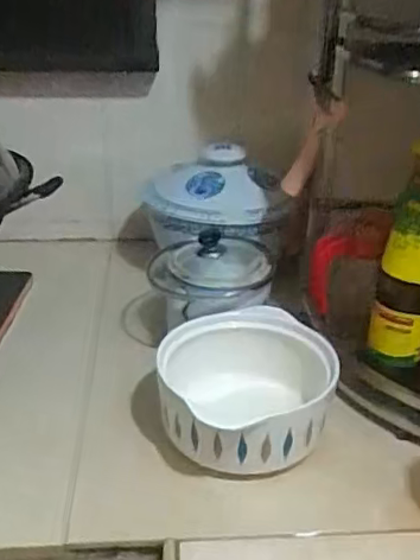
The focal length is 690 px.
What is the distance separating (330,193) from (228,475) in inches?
14.82

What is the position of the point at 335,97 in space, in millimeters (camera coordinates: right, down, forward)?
(132, -192, 718)

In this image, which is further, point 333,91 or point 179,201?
point 179,201

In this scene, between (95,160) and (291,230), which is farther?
(95,160)

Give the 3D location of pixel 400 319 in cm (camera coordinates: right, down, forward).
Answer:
(19.4, 4.0, 69.6)

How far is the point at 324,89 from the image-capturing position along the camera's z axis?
2.347ft

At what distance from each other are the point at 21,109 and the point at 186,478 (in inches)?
25.87

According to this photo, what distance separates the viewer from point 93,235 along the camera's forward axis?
1.079 m

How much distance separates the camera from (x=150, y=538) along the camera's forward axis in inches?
23.38

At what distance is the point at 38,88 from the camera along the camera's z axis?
1000mm

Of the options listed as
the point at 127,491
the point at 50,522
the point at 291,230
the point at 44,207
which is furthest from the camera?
the point at 44,207

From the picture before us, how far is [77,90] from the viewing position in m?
0.988

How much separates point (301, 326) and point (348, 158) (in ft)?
0.692

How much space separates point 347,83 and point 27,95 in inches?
20.74

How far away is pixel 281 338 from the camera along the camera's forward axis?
73.4 cm

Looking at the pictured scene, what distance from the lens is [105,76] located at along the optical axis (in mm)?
939

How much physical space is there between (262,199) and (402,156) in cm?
20.4

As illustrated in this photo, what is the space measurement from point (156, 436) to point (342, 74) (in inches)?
16.27

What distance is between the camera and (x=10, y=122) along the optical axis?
107.9 cm

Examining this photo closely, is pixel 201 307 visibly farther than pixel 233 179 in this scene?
No

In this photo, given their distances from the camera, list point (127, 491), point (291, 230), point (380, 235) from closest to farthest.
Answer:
point (127, 491)
point (380, 235)
point (291, 230)

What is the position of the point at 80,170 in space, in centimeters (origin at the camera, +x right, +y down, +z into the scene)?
(-21.4, -18.1, 113.1)

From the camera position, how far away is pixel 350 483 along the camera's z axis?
64.2 centimetres
